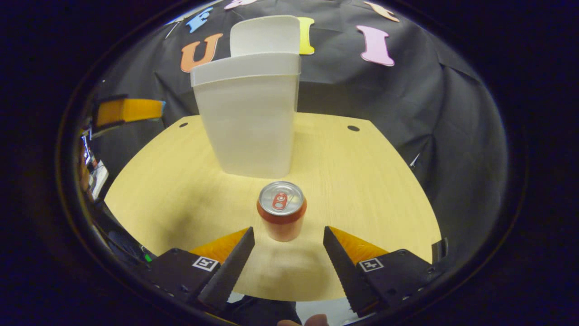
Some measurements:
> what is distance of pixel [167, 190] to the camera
30 cm
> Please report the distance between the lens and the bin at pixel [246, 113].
22 cm
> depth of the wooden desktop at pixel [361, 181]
33 cm
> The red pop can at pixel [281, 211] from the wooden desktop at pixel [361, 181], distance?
25 cm
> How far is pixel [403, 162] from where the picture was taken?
38 cm
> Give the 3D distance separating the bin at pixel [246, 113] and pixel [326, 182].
23 cm
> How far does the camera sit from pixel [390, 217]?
25 cm
